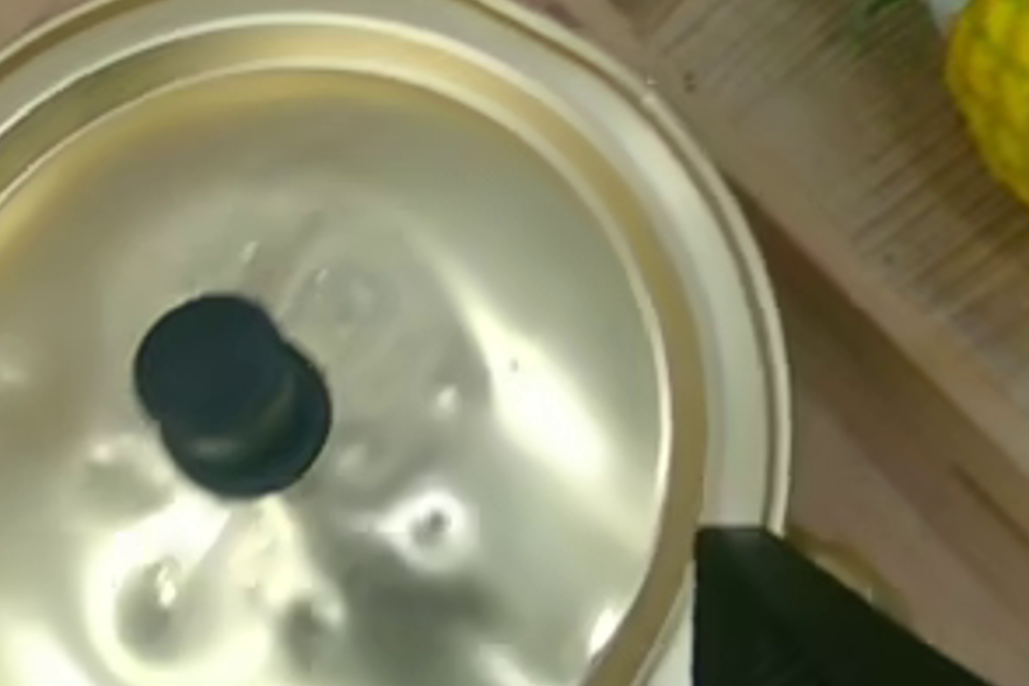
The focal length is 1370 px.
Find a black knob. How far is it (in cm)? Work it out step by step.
Pixel: (232, 393)
Opposite edges: (160, 318), (299, 476)
Apparent size = √((299 - 160)² + (476 - 318)²) = 210 px
True size ≈ 3.3 cm
Distance = focal length × true size / apparent size = 1370 × 3.3 / 210 = 21.5 cm
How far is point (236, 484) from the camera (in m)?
0.211
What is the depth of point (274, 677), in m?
0.208
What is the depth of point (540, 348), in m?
0.221
